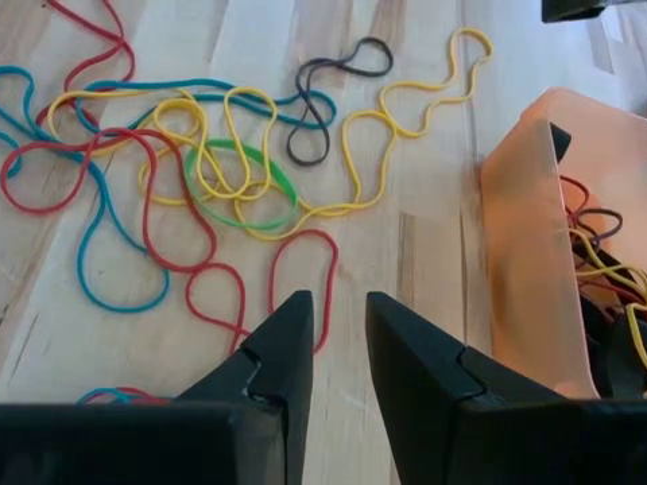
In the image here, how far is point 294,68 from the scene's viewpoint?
28.6 centimetres

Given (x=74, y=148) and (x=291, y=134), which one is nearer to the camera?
(x=74, y=148)

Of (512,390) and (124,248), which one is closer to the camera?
(512,390)

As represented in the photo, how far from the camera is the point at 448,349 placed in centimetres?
7.6

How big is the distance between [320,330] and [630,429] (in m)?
0.194

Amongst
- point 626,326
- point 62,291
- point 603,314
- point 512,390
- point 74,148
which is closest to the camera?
point 512,390

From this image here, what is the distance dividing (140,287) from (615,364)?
0.834 ft

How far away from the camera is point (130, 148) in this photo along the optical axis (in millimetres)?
226

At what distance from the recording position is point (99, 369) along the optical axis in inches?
7.28

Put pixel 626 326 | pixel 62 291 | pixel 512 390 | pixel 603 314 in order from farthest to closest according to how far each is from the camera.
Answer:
pixel 603 314 → pixel 626 326 → pixel 62 291 → pixel 512 390

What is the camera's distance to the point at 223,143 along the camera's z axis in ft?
0.804

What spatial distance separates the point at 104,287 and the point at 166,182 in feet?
0.204

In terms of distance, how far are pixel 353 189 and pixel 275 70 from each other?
9.3 centimetres

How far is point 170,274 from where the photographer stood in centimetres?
21.0

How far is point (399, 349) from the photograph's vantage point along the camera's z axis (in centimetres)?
8.3

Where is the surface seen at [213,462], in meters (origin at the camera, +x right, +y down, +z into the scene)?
(-0.009, 0.018, 0.035)

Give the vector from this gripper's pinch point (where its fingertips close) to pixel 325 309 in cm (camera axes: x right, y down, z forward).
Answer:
(-0.6, 1.7, 12.1)

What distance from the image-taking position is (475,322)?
26.0 centimetres

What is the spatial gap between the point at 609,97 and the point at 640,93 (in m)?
0.046

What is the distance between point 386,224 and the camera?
0.265m

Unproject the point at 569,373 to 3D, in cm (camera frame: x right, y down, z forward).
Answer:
(11.0, 5.9, 20.0)

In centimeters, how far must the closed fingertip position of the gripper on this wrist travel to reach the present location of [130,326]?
12.9

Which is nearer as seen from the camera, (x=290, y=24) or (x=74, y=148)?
(x=74, y=148)

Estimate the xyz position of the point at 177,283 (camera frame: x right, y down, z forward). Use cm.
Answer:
(-7.1, 2.0, 21.0)

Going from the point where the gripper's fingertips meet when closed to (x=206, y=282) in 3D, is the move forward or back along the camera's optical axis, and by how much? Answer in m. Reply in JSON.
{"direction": "forward", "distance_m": 0.105}

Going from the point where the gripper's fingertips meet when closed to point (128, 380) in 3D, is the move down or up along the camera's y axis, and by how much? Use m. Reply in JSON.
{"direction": "down", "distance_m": 0.042}

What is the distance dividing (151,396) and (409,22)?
31.9 centimetres
